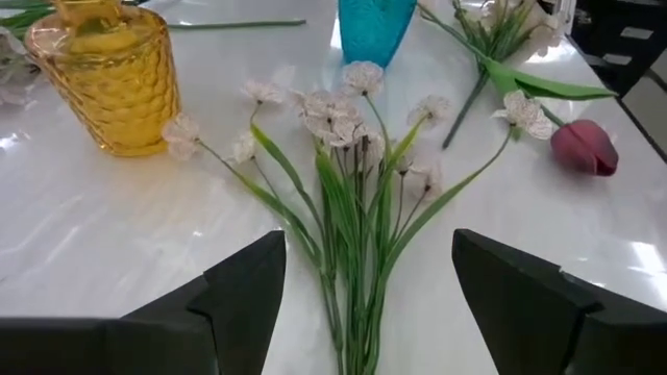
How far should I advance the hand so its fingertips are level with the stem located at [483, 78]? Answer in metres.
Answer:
0.256 metres
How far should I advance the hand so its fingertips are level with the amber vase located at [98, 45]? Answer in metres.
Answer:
0.096 metres
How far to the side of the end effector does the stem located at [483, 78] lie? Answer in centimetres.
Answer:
Right: 13.5 centimetres
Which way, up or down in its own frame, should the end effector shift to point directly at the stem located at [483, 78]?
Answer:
Up
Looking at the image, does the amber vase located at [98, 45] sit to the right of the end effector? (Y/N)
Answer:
N
